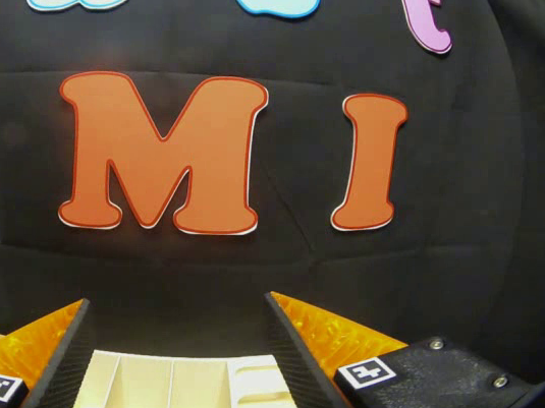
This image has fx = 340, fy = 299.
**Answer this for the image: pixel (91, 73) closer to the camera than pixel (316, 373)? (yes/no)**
no

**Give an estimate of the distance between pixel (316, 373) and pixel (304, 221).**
~21 in

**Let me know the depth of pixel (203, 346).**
~26 in

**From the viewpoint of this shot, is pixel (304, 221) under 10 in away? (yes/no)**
no

